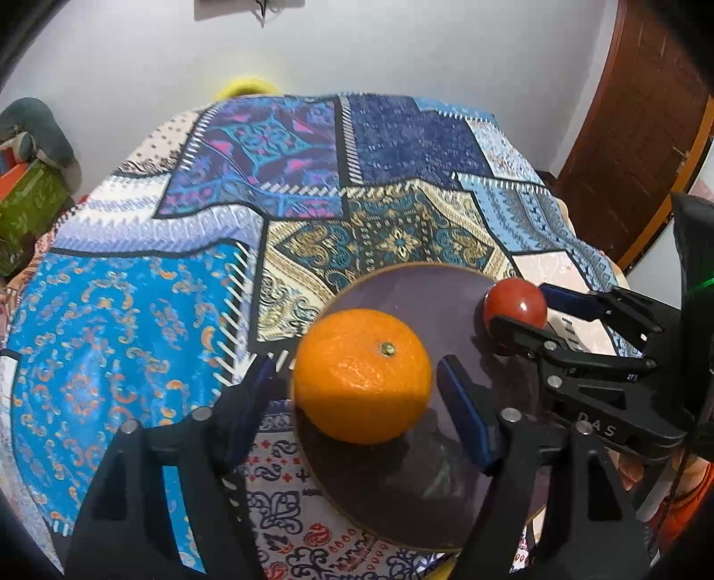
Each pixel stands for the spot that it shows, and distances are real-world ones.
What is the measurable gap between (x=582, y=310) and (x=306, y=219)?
0.779 ft

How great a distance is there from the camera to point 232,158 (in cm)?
24.5

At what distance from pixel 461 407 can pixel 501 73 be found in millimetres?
1601

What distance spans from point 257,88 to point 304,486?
116.5cm

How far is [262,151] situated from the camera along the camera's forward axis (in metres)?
0.277

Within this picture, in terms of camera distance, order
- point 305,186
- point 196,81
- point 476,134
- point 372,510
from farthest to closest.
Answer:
point 196,81, point 476,134, point 305,186, point 372,510

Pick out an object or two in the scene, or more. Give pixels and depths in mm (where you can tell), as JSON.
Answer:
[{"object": "brown door", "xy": [634, 134]}, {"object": "patchwork blue cover", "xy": [134, 321], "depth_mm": 145}, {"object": "dark brown plate", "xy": [415, 290], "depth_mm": 192}, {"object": "tomato", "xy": [516, 308], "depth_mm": 152}, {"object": "orange", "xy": [363, 376], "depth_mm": 106}]

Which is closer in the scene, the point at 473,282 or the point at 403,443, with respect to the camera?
the point at 403,443

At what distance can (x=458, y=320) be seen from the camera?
18.7 centimetres

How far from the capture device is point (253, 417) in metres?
0.081

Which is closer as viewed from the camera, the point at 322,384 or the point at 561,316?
the point at 322,384

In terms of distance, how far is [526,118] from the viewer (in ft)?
3.940

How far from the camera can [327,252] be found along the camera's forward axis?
0.221 meters

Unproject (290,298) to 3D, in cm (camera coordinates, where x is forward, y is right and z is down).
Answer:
(18.9, -4.7, 0.7)

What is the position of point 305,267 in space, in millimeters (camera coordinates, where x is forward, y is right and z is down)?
(208, -40, -16)

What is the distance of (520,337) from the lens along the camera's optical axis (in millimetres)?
138

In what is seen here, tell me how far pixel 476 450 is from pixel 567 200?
2.199 metres

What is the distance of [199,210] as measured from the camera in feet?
0.692
